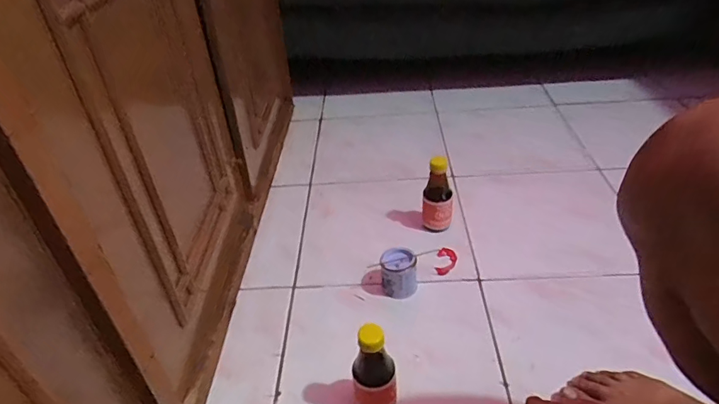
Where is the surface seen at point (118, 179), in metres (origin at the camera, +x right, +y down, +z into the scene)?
(-0.246, -0.023, 0.502)

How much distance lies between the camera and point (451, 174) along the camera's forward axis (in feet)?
3.60

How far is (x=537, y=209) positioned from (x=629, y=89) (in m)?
0.75

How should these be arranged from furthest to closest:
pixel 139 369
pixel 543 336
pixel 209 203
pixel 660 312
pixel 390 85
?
pixel 390 85 → pixel 209 203 → pixel 543 336 → pixel 139 369 → pixel 660 312

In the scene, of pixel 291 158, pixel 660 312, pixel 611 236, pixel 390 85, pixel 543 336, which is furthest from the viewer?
pixel 390 85

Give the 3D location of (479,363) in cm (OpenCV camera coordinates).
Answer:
(16.6, 22.4, 68.2)

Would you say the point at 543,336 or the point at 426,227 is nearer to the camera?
the point at 543,336

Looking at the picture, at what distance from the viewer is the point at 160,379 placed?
53.6 centimetres

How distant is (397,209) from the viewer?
0.98m

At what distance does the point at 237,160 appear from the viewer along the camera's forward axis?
0.93 metres

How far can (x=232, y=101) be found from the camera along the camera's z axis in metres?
0.91

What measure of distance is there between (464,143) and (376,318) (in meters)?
0.61

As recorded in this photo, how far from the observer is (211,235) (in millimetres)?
795

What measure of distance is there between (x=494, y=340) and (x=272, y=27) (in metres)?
1.00

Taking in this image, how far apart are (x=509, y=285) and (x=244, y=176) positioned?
0.53 metres

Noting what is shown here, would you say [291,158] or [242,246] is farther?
[291,158]

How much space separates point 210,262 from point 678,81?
1374 mm

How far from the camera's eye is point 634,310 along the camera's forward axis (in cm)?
74.3

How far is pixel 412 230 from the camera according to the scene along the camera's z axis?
92.2 cm

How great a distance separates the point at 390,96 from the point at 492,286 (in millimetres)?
776

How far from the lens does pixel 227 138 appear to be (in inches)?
35.25

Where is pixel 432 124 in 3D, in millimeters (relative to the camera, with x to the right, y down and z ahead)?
(197, -209, 1325)

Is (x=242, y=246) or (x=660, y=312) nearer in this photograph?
(x=660, y=312)
